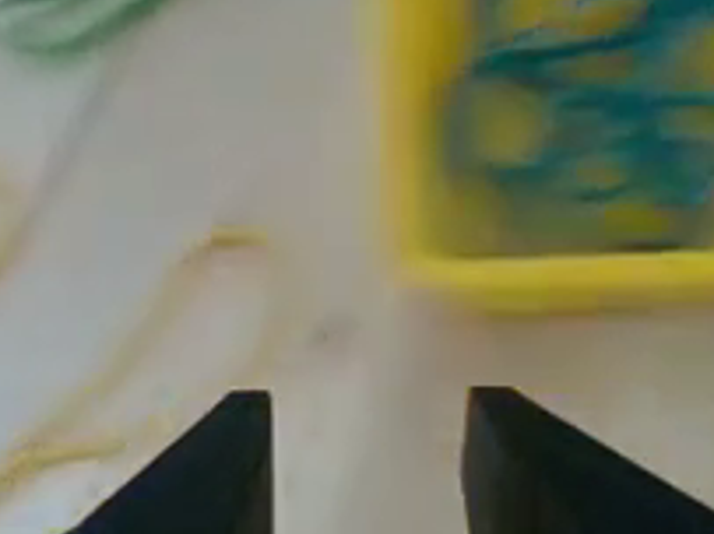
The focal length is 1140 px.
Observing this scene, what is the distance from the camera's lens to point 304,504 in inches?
9.34

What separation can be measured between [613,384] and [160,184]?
11.0 cm

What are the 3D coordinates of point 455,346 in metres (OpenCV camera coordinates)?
(0.021, 0.017, 0.248)

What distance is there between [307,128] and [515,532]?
0.606 ft

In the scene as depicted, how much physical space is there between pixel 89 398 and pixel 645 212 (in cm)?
12.7

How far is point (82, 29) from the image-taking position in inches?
10.94

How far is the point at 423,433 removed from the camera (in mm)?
242

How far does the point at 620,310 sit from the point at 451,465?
0.05 m

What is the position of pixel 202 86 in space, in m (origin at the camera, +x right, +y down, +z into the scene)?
(-0.037, -0.044, 0.272)

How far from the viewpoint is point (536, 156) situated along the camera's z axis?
0.847 feet

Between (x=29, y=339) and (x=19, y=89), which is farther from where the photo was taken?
(x=19, y=89)

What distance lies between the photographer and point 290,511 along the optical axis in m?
0.24

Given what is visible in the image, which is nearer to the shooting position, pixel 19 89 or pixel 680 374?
pixel 680 374

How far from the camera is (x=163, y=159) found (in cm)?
26.5

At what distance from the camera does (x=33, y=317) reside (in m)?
0.25

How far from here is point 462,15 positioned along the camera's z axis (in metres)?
0.27

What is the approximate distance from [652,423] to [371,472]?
59mm

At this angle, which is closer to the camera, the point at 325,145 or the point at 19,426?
the point at 19,426

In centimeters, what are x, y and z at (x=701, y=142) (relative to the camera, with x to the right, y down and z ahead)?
(7.6, -2.8, 25.8)

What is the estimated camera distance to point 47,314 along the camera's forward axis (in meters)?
0.25
